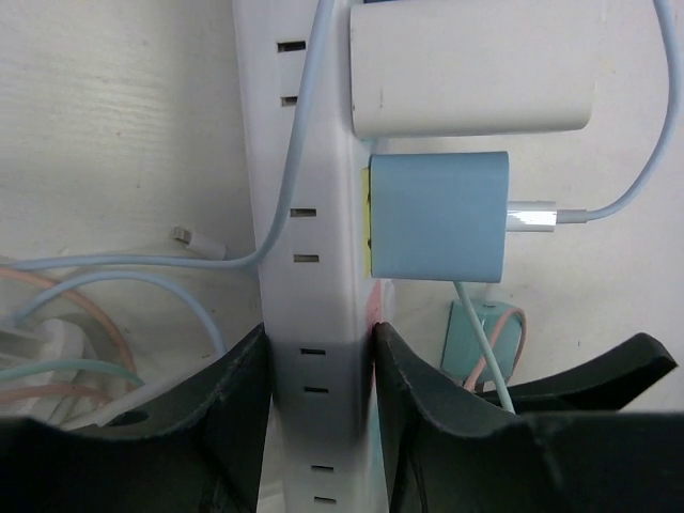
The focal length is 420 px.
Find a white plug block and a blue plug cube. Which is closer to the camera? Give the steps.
White plug block: pixel (470, 70), depth ≈ 10.2 cm
Blue plug cube: pixel (437, 217), depth ≈ 12.3 cm
Comparison: 10.2 < 12.3
Answer: white plug block
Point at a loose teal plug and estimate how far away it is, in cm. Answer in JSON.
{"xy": [463, 340], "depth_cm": 24.2}
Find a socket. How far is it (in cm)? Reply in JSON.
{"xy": [312, 268], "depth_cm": 12.1}
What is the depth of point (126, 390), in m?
0.16
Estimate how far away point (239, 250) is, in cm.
17.2
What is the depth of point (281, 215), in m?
0.12
